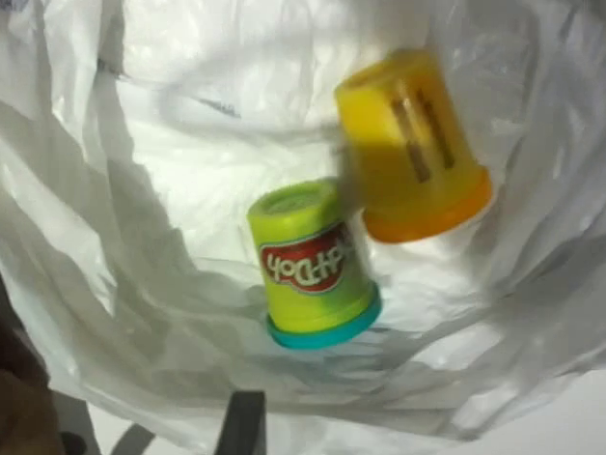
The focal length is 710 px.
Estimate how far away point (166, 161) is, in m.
0.287
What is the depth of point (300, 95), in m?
0.264
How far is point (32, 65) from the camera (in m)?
0.230
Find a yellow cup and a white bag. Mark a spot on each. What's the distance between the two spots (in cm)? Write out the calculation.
Yellow cup: at (426, 187), depth ≈ 24.8 cm
White bag: at (125, 86), depth ≈ 26.4 cm
Offset across the image ≈ 11.7 cm
Depth offset = 26.4 − 24.8 = 1.6 cm
Straight-line distance = √(offset across the image² + depth offset²) = √(11.7² + 1.6²) = 11.8 cm
